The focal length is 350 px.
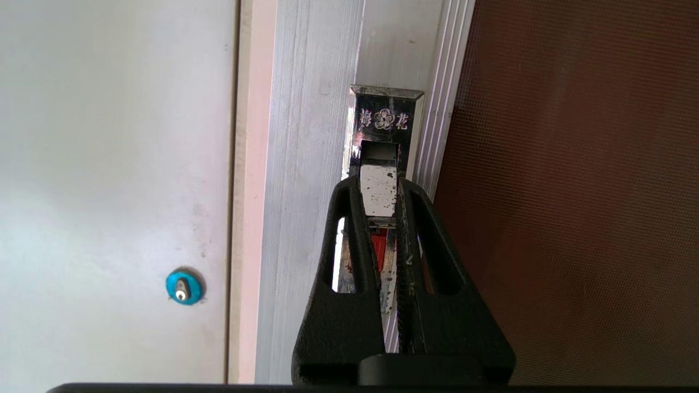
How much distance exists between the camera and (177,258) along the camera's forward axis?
1.384 ft

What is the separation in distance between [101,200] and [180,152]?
12.3 centimetres

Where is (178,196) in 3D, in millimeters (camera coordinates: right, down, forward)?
(-196, -1, 398)

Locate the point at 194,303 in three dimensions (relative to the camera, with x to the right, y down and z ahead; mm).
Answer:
(-195, 130, 436)

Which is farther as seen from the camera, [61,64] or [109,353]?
[109,353]

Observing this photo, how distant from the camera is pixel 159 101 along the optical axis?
368mm

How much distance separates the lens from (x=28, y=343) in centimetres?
47.6

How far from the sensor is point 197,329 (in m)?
0.447

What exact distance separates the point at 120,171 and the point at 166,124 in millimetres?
85

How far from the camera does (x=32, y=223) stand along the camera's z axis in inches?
16.81

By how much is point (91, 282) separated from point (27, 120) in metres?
0.201

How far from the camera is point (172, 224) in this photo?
410mm

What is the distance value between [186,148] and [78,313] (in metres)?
0.280

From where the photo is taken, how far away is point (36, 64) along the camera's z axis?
36.9cm

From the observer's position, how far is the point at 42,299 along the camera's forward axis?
0.456m

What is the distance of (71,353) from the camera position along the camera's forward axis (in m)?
0.476

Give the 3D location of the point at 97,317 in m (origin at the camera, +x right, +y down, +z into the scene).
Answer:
(-0.330, 0.155, 0.457)

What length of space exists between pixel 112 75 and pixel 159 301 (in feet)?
0.871

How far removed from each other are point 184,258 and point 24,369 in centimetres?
30.8
